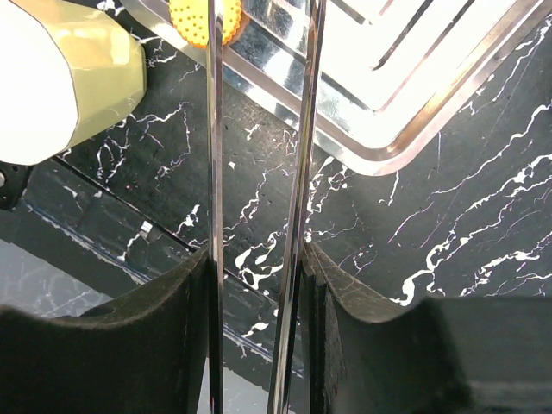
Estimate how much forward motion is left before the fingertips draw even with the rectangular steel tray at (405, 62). 6.1 inches
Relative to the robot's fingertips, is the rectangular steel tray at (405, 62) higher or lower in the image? Higher
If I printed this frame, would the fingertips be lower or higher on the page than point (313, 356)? Higher
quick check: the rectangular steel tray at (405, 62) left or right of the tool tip Right
